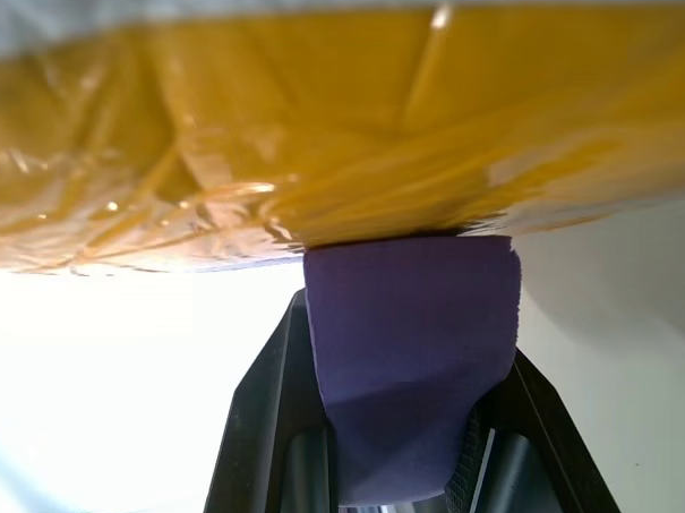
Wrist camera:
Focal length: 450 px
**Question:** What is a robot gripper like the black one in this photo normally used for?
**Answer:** It is used for grasping and holding objects so they can be moved.

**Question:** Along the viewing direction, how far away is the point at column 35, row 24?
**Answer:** About 2.4 cm

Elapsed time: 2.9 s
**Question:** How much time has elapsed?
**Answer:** 2.9 seconds have elapsed.

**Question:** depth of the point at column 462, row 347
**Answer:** About 6.3 cm

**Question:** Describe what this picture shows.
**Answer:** A black gripper with a flat purple piece between its jaws is right up against something wrapped in shiny, crinkled orange-yellow plastic, with a pale, bright background.

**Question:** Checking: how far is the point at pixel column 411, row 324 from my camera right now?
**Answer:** About 6.1 cm

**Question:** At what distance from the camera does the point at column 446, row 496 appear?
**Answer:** About 7.3 cm

